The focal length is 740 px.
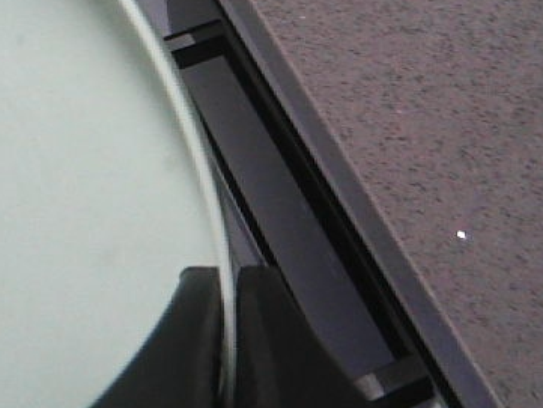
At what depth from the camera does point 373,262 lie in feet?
1.441

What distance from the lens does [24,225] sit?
14.8cm

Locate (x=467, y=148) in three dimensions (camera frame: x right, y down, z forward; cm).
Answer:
(11.4, -3.3, 44.3)

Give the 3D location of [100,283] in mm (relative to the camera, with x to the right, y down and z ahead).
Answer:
(-34, 16, 147)

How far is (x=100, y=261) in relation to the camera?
146mm

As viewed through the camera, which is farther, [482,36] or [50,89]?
[482,36]

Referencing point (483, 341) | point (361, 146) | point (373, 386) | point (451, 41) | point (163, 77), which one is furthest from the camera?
point (373, 386)

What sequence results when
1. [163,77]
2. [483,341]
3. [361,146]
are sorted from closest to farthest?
1. [163,77]
2. [483,341]
3. [361,146]

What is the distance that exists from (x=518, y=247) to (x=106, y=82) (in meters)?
0.319

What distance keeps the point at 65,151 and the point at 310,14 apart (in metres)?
0.383

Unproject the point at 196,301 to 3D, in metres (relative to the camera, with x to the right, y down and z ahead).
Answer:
(-0.010, 0.013, 0.102)

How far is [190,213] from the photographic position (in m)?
0.139

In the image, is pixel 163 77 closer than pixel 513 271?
Yes

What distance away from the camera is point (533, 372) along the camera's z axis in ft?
1.235

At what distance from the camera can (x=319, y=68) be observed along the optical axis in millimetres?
475

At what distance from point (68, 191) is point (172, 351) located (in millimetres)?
65

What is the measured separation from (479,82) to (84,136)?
1.222 feet

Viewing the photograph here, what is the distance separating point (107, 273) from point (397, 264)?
28.8 cm

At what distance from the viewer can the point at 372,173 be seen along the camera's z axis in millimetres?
434

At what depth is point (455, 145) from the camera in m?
0.443

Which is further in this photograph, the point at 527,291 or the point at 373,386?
the point at 373,386

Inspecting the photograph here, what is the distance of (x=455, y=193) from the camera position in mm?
426

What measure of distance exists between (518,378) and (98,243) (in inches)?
11.23
